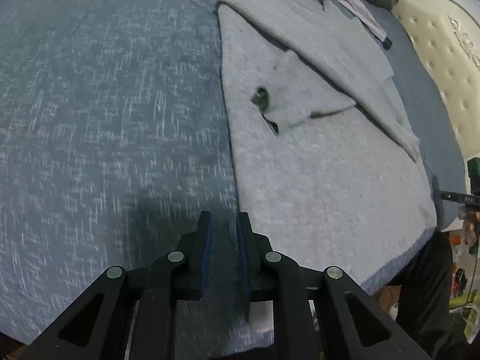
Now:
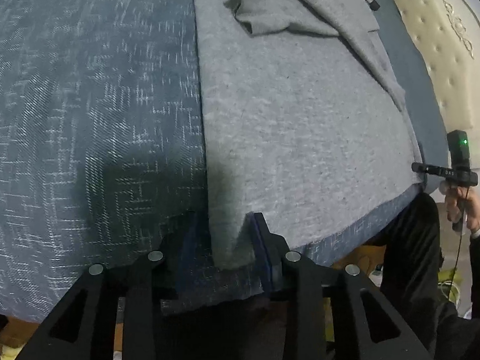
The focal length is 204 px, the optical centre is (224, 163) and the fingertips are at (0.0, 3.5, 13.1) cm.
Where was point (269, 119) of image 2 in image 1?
[291, 220]
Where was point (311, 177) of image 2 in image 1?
[323, 260]
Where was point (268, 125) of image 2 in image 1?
[291, 225]
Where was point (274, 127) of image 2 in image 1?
[295, 225]
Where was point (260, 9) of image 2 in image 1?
[285, 102]
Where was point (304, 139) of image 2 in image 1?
[319, 229]
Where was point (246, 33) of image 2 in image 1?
[273, 133]
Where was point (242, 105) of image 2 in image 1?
[271, 214]
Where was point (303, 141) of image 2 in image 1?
[319, 232]
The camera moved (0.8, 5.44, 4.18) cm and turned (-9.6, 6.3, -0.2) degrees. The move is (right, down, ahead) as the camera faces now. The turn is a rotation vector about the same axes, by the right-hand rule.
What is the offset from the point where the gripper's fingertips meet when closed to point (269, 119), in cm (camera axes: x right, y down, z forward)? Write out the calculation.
Same point in image 1: (291, 220)
Lens distortion: small
With the camera's turn undone = (291, 220) rotated by (9.6, -6.3, 0.2) degrees = (265, 184)
Shift in y = 184 - 119 = 65 px
Pixels from centre = 184 - 163 = 21 px
Depth = (focal length · move down - pixels from centre · move ahead) / shift = (204 · 5.44 - 21 · 4.18) / 65 = (1109.76 - 87.78) / 65 = 1021.98 / 65 = 15.7 cm
Right of the camera ≈ 3.6 cm
Down from the camera ≈ -3.5 cm
From the fingertips = (right, down, depth) - fingertips = (3.6, -3.5, 15.7) - (0.0, 3.5, 13.1) = (3.6, -7.0, 2.6) cm
Between the fingers? no
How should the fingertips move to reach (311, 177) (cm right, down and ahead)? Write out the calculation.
Same point in image 1: (323, 260)
Lens distortion: too large to triangulate
Depth ≈ 15.9 cm
Right of the camera ≈ 7.3 cm
Down from the camera ≈ 1.2 cm
From the fingertips = (right, down, depth) - fingertips = (7.3, 1.2, 15.9) - (0.0, 3.5, 13.1) = (7.3, -2.3, 2.8) cm
Between the fingers? no
